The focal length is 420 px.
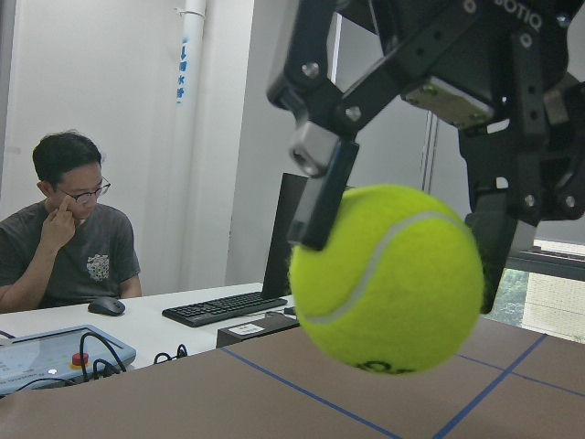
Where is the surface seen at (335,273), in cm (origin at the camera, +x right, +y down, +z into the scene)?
(1.3, 1.6, 12.8)

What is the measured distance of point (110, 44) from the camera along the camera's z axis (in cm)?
240.6

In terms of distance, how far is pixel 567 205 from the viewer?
159 millimetres

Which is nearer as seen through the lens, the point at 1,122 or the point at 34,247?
the point at 34,247

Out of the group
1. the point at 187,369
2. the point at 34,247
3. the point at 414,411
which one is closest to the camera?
the point at 414,411

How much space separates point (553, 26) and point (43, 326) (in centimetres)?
119.7

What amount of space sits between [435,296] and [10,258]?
1.563 m

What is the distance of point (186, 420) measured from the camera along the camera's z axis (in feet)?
1.757

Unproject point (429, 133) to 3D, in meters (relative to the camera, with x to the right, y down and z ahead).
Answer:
(0.440, -0.282, 1.369)

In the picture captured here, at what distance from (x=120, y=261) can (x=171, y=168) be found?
110.5 centimetres

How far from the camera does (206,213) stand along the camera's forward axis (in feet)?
8.349

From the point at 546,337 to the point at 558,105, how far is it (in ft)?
3.736

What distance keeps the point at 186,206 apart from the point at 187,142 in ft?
1.298

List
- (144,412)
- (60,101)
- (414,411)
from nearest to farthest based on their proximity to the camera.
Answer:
1. (144,412)
2. (414,411)
3. (60,101)

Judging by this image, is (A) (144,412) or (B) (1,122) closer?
(A) (144,412)

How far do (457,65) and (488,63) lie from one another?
13mm

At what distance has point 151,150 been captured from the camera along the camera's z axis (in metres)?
2.648

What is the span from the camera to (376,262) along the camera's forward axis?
0.407 feet

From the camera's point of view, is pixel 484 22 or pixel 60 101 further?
pixel 60 101

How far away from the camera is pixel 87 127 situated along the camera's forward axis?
2.361 meters

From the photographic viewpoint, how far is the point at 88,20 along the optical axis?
231.0 centimetres

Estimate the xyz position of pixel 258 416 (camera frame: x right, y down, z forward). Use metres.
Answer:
(-0.046, 0.260, 0.565)

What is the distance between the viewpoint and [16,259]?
137.1 cm
